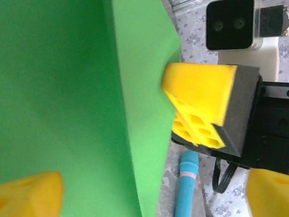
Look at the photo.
Q: At what distance from the camera does the paper near (46, 71) appear? (in mm) Leave out the unit.
A: 105
Q: Please report the distance between the lens and point (276, 199). (in mm) Leave out the unit.
A: 73
Q: Along the viewing direction, how far away is point (163, 145)? (in mm) Leave out the unit.
A: 136
Q: Is point (179, 89) in excess of 52 millimetres from the lens?
A: Yep.
Q: Estimate the depth separation of point (259, 89) relative to point (27, 80). (in mm) Leave out the unit.
A: 60
